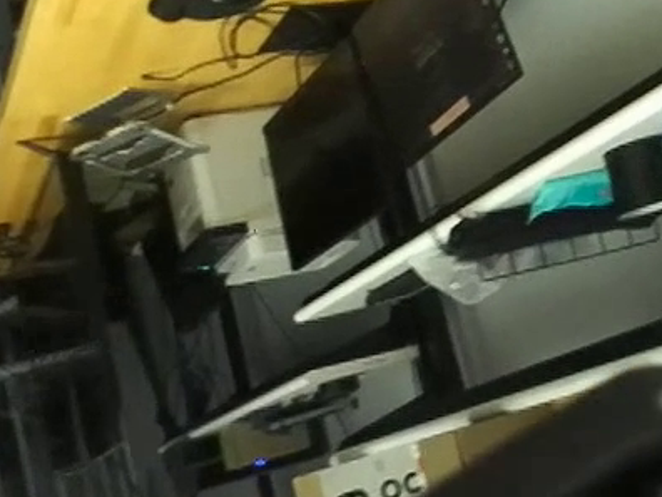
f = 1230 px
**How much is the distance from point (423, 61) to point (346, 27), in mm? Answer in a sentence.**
Point (423, 61) and point (346, 27) sit about 561 millimeters from each other.

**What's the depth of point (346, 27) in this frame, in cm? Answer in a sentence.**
Point (346, 27) sits 271.0 centimeters from the camera.

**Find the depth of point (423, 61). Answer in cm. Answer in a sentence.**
In this image, the depth of point (423, 61) is roughly 218.5 centimeters.

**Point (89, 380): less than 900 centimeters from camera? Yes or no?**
yes

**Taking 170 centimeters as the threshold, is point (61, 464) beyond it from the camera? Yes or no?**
yes

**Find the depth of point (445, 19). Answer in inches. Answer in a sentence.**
Point (445, 19) is at a depth of 81.8 inches.

